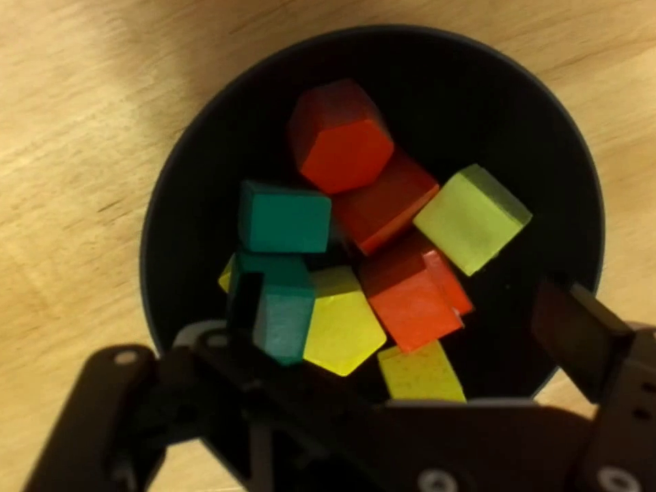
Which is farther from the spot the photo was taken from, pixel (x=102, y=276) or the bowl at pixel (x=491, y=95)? pixel (x=102, y=276)
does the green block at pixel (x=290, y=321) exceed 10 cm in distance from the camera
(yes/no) yes
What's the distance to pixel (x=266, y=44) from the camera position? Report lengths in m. about 0.213 m
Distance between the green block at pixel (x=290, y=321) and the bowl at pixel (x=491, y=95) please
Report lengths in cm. about 11.4 cm
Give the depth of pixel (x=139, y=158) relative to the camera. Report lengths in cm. about 21.9 cm
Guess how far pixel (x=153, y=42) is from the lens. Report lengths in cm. about 20.7 cm
